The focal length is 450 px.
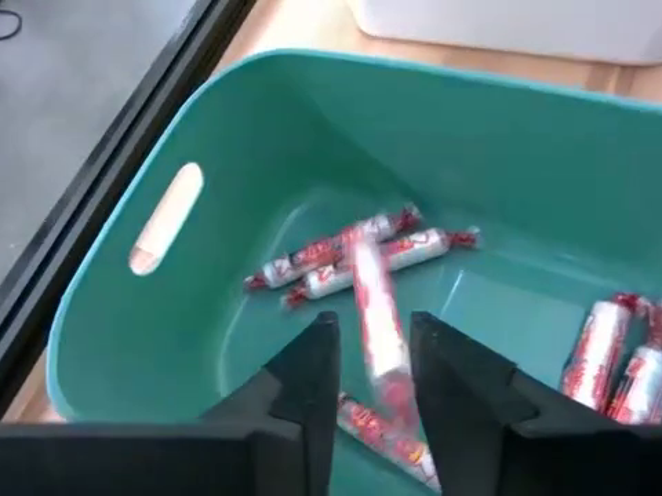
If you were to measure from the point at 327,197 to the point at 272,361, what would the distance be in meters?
0.15

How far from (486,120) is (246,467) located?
0.468 feet

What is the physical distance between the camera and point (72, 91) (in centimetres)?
166.6

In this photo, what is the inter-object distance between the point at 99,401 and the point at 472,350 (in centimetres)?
11.6

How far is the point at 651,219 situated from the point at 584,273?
3.6cm

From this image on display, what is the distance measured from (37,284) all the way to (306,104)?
0.16 metres

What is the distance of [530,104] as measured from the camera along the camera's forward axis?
13.8 cm

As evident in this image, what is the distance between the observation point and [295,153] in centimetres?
20.0

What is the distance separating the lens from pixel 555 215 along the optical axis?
172 millimetres

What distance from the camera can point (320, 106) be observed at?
17.9 cm

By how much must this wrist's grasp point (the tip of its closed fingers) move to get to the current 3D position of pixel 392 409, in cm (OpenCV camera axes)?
(1.3, 4.3, 6.3)

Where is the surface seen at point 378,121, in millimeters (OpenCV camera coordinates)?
(18, -49, 173)

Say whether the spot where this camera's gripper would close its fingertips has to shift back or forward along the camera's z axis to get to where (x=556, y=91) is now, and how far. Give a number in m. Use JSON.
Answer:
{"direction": "forward", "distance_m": 0.022}

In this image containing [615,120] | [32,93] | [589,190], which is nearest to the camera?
[615,120]

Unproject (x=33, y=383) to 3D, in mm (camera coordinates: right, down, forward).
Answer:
(-150, 68, 223)

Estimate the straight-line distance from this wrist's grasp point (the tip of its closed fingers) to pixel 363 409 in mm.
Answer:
76

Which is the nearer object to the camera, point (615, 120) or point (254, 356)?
point (615, 120)

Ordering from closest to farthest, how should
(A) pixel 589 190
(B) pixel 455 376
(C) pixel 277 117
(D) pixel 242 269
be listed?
1. (B) pixel 455 376
2. (A) pixel 589 190
3. (C) pixel 277 117
4. (D) pixel 242 269

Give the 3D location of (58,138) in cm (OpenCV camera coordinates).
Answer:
(-96.3, -38.8, 157.9)

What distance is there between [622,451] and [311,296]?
16.3cm

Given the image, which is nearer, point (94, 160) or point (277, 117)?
point (277, 117)

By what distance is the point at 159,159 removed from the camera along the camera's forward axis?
16.1 centimetres

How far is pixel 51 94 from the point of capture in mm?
1686

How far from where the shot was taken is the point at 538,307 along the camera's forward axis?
179 millimetres

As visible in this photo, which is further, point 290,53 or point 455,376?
point 290,53

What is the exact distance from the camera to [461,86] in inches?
5.67

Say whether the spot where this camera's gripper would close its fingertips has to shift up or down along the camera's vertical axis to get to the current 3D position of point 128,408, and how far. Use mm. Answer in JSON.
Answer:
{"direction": "down", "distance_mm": 32}
